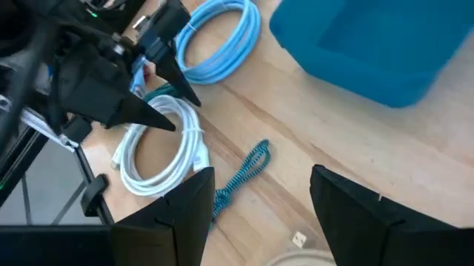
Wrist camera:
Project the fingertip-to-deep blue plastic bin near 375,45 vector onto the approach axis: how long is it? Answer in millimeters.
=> 134 millimeters
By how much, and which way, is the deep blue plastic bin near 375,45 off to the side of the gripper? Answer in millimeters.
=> 114 millimeters to the right
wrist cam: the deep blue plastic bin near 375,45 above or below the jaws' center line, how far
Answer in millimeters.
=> 55 millimeters up
